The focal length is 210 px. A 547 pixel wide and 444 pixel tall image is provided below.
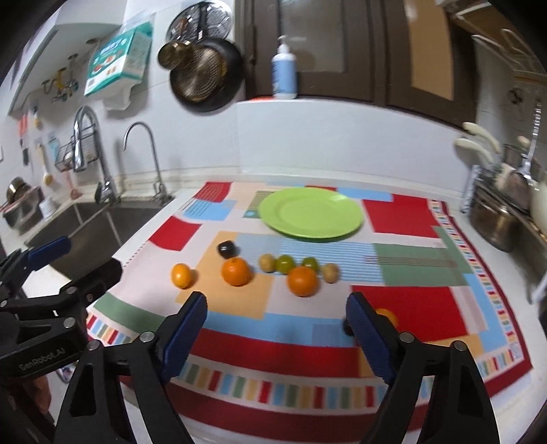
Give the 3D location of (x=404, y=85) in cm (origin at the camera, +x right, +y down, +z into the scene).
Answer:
(36.1, -42.3, 39.7)

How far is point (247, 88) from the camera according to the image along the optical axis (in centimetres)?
49.4

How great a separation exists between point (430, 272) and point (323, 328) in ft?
0.737

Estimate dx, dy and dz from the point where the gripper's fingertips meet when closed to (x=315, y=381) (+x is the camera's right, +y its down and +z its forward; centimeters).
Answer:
(3.9, 11.3, 4.6)

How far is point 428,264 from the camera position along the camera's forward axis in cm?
30.8

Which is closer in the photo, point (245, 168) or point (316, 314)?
point (316, 314)

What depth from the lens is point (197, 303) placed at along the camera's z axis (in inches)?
3.72

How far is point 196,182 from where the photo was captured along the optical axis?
0.604 m

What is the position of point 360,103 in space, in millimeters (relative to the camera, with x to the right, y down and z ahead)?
(224, -350, 450)

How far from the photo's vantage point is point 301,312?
0.251m

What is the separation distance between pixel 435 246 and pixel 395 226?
103 millimetres

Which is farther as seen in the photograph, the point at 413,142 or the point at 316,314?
the point at 413,142

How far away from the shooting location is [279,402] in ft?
0.514

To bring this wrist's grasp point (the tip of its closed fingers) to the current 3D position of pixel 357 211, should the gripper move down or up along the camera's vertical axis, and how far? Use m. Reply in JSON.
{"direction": "up", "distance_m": 0.088}

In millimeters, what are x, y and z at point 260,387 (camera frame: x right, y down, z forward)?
(-16, 153, 171)

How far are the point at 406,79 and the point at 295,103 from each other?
345 mm

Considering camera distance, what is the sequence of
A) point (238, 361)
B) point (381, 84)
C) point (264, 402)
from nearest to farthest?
point (264, 402), point (238, 361), point (381, 84)

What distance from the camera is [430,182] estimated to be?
0.486m

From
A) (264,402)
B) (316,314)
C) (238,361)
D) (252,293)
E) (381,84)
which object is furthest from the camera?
(381,84)

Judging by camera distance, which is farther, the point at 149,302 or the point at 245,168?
the point at 245,168

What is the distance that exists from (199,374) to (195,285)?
138 mm

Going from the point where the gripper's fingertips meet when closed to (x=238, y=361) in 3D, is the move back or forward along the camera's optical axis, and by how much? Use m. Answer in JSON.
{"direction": "forward", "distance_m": 0.067}

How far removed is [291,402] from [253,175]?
0.531 metres

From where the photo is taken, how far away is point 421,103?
16.32 inches

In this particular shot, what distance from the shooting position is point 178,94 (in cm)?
43.1

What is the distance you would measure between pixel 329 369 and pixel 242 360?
0.094 m

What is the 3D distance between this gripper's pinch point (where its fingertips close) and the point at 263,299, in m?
0.149
